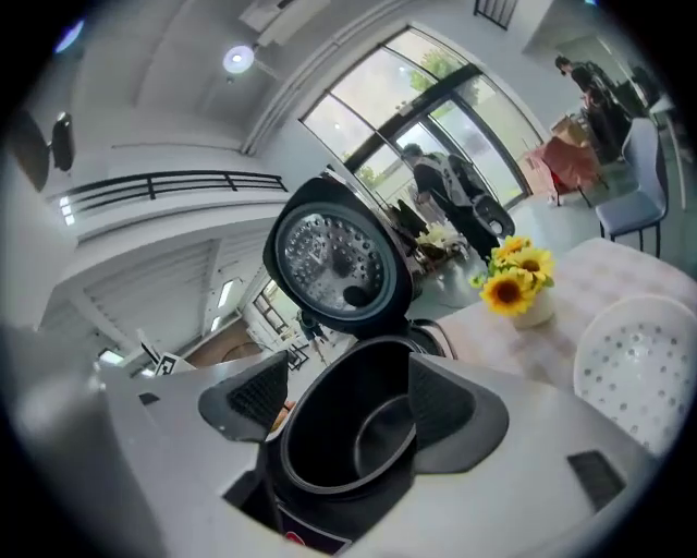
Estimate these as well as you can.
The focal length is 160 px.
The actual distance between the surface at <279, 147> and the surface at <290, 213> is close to 4.27 m.
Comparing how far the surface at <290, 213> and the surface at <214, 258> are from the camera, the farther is the surface at <214, 258>.
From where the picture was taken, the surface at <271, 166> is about 3.25 m away.
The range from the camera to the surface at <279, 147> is 3.05 m.
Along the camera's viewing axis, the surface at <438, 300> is 1.89 m out.
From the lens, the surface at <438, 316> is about 1.63 m away.
